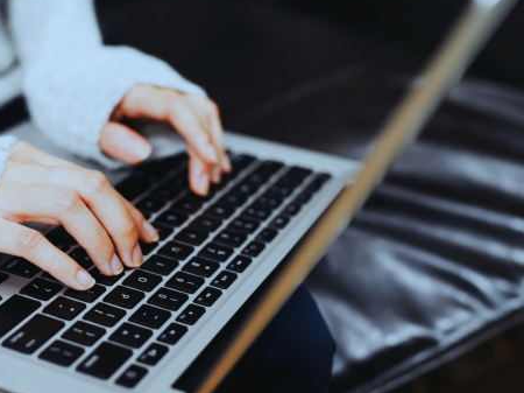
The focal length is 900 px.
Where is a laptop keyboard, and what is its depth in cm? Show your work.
Location: (154, 287)
Opposite edges: (4, 346), (328, 175)
Size in pixels = √((328 − 4)² + (346 − 175)²) = 366 px
Real size ≈ 20.3 cm
Distance from the camera = focal length × real size ÷ size in pixels = 900 × 20.3 ÷ 366 = 49.9 cm
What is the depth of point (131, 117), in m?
0.630
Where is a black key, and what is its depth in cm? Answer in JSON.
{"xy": [4, 318], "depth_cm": 46.6}
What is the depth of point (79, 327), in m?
0.465
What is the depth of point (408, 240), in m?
0.726
